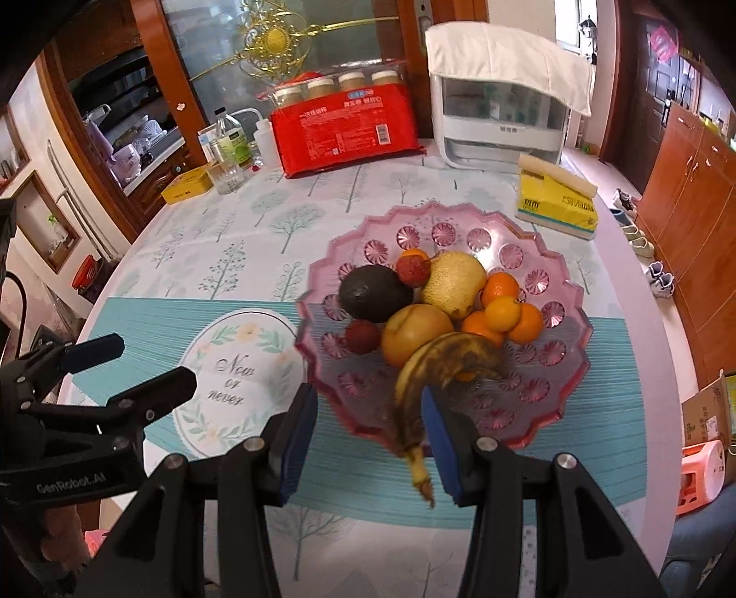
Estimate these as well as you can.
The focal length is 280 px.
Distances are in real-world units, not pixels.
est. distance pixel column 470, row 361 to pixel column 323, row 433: 15.5 cm.
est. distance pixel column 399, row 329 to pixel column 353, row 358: 5.4 cm.
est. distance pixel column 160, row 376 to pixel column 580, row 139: 347.8 cm.
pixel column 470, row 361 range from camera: 19.9 cm.
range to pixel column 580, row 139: 187.4 cm.
